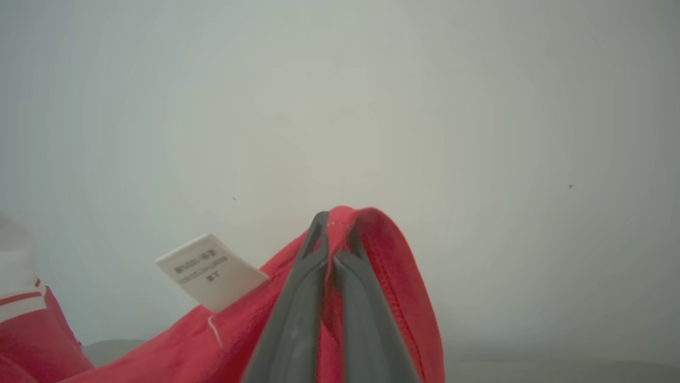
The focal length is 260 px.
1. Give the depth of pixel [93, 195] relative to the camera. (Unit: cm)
It's 65.1 centimeters away.
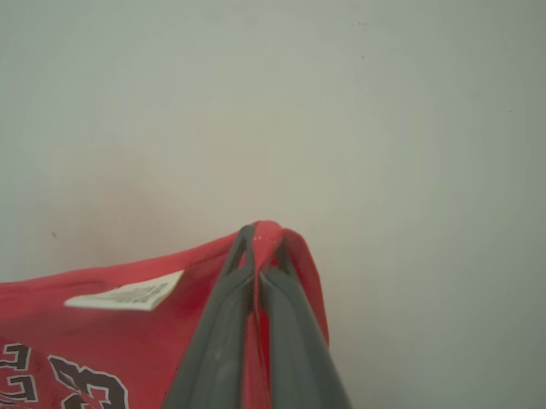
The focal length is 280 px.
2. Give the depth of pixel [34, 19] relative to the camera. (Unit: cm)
It's 37.0 centimeters away.
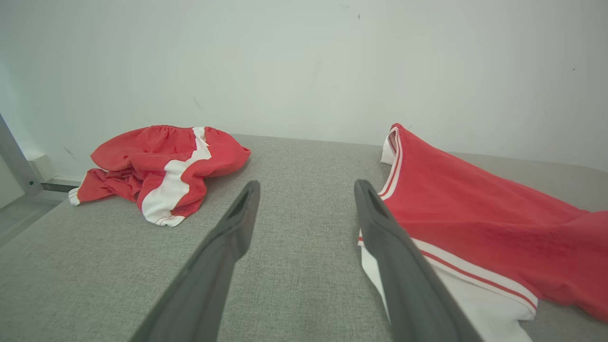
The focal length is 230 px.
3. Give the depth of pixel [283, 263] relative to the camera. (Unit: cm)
It's 22.0 centimeters away.
